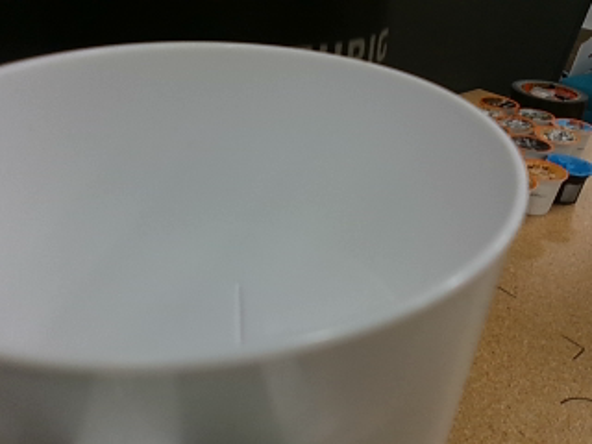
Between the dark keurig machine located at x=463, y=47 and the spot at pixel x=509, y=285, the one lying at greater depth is the dark keurig machine located at x=463, y=47.
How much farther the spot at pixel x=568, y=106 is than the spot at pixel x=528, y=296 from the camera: thirty centimetres.
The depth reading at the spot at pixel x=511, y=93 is eighty centimetres.
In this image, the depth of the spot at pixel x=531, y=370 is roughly thirty-nine centimetres.
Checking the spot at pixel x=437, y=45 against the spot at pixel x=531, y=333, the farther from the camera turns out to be the spot at pixel x=437, y=45.
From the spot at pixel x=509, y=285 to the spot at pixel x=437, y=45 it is forty-four centimetres.
